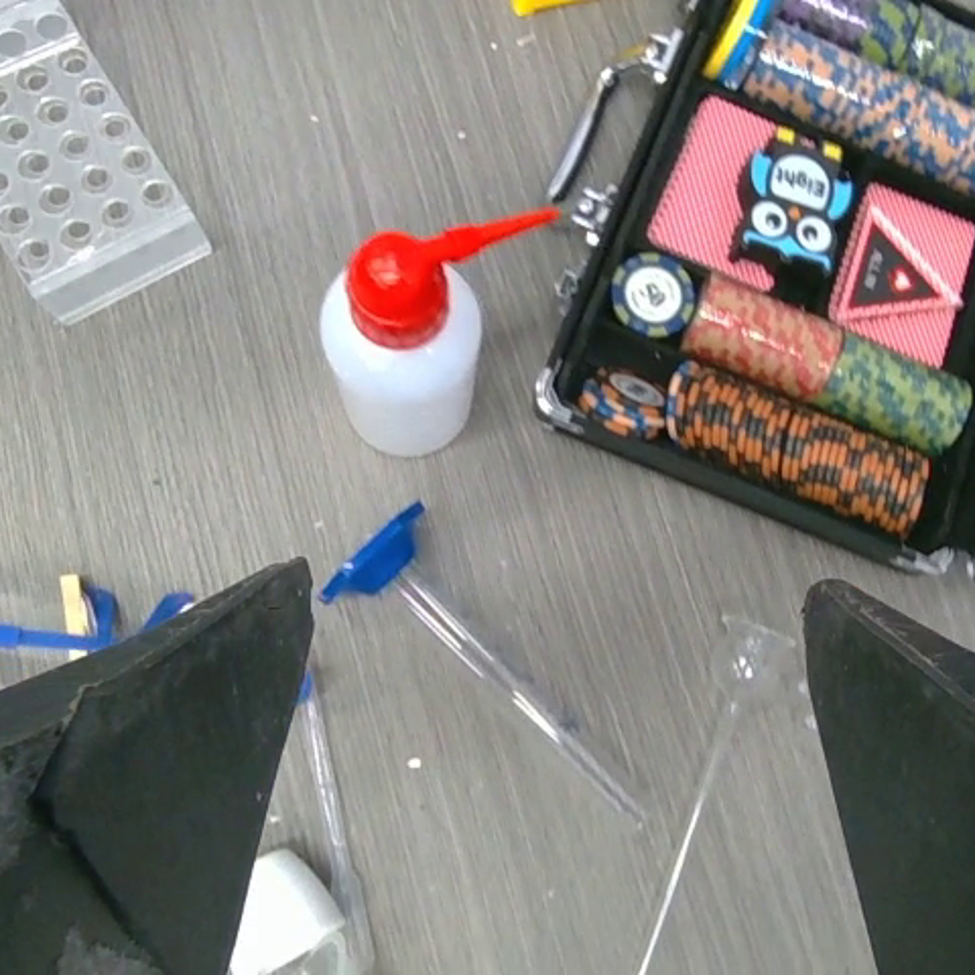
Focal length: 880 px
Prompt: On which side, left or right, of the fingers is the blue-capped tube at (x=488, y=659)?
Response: left

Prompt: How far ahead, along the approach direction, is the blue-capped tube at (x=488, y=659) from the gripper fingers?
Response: around 4 inches

